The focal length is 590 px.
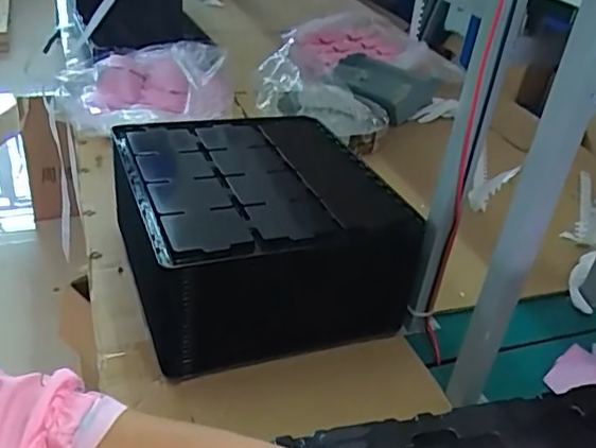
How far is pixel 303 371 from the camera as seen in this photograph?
0.776 m

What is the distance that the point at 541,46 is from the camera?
27.35 inches

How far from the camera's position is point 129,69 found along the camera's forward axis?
4.909ft

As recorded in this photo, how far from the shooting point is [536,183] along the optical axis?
58.9 cm

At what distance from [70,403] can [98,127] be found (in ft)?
3.309

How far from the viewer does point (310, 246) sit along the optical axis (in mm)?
691

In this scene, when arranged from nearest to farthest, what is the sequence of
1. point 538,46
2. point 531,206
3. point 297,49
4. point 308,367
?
point 531,206 < point 538,46 < point 308,367 < point 297,49

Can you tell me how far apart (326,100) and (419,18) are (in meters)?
0.649

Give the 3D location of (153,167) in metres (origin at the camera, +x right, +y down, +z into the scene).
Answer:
(-0.200, -0.078, 0.821)

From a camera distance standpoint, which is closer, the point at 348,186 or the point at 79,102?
the point at 348,186

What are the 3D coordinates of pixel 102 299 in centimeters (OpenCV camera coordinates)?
(-28.1, 10.9, 85.2)

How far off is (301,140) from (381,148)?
1.655 feet

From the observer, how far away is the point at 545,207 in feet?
1.975

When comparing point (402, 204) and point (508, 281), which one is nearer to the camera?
point (508, 281)

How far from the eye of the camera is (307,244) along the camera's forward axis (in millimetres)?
692

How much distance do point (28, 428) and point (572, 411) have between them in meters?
0.377

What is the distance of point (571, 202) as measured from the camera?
124.2cm

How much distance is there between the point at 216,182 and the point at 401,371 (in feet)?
1.169

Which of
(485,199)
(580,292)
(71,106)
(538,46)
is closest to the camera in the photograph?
(538,46)

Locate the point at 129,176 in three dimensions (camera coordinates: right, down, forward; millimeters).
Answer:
(-222, -62, 783)

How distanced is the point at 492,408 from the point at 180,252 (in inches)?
14.17

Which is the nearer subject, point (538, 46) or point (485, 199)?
point (538, 46)

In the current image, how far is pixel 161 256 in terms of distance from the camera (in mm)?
643
